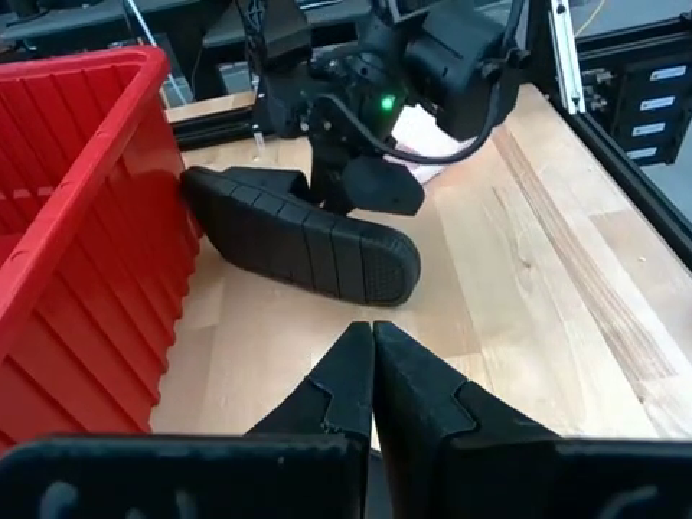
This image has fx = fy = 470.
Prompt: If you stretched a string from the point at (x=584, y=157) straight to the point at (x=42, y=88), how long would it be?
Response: ~60.1 cm

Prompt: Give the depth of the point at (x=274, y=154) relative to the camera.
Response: ~67.5 cm

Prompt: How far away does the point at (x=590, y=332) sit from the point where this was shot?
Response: ~38.1 cm

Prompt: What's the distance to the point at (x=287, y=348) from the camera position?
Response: ~42.1 cm

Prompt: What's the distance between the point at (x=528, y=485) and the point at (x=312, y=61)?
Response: ~39.0 cm

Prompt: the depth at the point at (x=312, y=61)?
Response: ~38.2 cm

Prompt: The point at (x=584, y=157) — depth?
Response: ~54.8 cm

